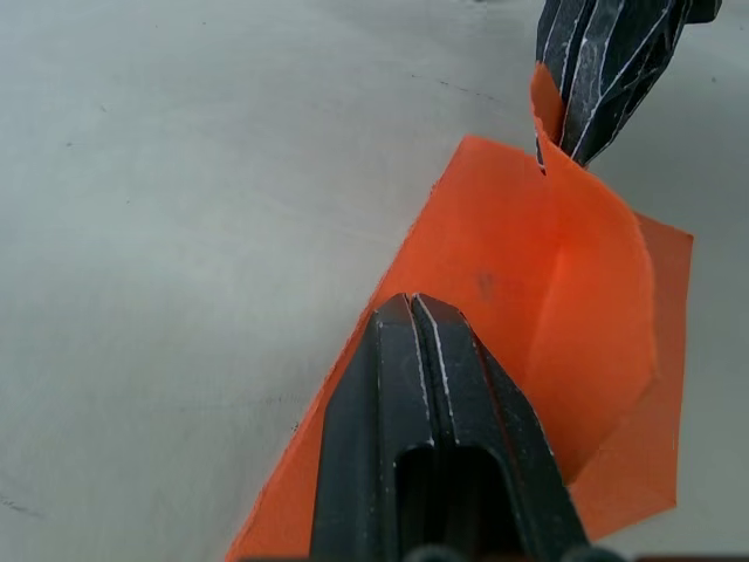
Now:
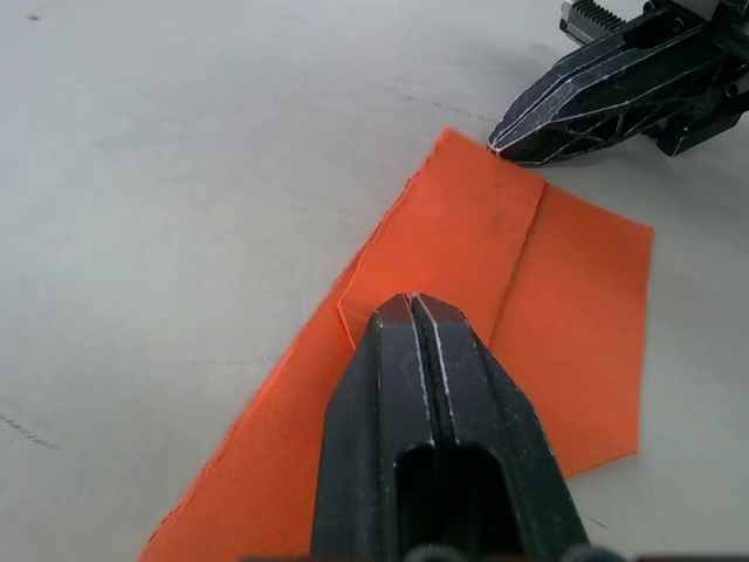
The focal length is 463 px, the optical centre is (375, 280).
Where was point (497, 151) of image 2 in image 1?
moved
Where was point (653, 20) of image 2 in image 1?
out of view
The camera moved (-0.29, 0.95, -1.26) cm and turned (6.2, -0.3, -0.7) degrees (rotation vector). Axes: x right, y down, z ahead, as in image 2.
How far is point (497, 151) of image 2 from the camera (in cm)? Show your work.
In image 1: it moved, so can't triangulate
Depth by eye ≈ 15.0 cm
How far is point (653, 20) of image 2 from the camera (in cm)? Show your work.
In image 1: out of view, so can't triangulate
Depth by eye ≈ 14.7 cm
